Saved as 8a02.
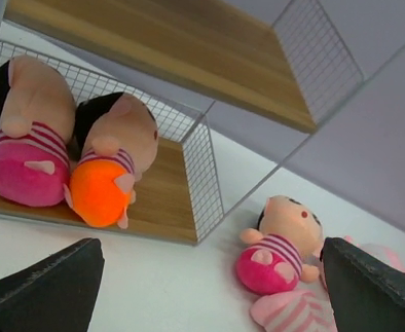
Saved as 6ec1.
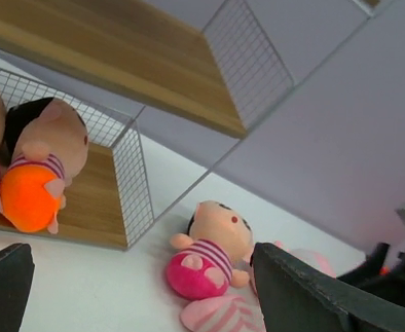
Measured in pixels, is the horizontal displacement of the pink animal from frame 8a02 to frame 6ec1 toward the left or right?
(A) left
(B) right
A
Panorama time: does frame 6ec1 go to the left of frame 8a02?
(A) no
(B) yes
A
